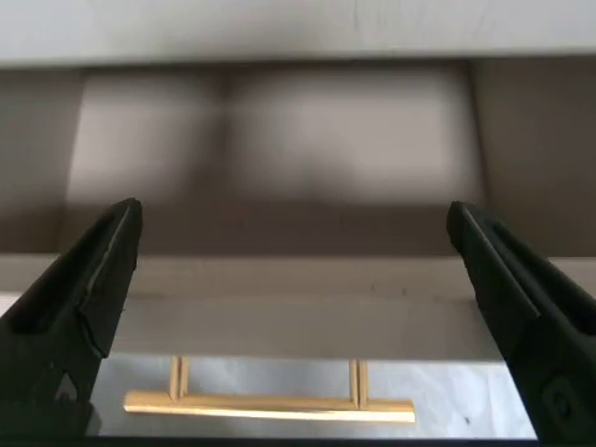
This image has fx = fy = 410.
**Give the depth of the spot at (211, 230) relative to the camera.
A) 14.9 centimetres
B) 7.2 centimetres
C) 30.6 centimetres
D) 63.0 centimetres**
C)

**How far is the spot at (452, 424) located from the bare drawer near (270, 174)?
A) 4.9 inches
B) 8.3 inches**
B)

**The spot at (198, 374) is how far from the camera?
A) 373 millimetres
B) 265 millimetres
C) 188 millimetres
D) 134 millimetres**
B)

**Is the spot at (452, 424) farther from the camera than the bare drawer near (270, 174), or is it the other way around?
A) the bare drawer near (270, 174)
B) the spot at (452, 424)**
A)

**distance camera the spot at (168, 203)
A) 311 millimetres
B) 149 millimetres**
A)

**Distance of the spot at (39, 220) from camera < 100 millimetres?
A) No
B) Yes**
A)

